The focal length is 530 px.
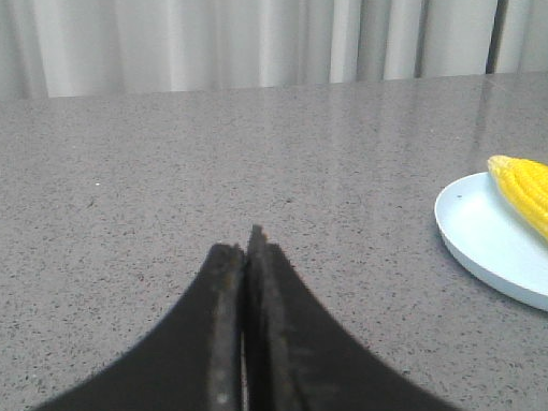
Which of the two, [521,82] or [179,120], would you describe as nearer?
[179,120]

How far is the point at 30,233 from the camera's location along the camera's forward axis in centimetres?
43.6

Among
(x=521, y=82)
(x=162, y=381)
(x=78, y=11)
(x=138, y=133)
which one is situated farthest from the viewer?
(x=521, y=82)

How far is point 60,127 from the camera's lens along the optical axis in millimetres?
638

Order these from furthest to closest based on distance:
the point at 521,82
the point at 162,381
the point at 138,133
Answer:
the point at 521,82, the point at 138,133, the point at 162,381

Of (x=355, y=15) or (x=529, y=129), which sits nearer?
(x=529, y=129)

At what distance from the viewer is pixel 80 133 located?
2.037 ft

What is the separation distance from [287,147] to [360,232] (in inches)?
6.94

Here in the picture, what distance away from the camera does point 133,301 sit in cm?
36.7

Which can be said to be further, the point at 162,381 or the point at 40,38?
the point at 40,38

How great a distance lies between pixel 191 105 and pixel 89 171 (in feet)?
0.70

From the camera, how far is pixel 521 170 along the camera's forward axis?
1.464 feet

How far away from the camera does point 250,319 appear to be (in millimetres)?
109

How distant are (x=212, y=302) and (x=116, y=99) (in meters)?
0.69

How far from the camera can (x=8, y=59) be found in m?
0.71

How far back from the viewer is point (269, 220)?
1.489 feet

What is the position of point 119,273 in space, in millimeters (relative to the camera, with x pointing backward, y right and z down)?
(-391, -114, 50)

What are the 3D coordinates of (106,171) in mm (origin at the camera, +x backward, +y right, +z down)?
(-534, -172, -35)

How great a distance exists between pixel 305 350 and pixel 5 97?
782 mm

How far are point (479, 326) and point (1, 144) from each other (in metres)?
0.53

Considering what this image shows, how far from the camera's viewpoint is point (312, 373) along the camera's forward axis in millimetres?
71

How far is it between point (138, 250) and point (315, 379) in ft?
1.20

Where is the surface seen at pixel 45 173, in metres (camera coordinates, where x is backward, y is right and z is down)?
(-0.530, -0.233, -0.033)
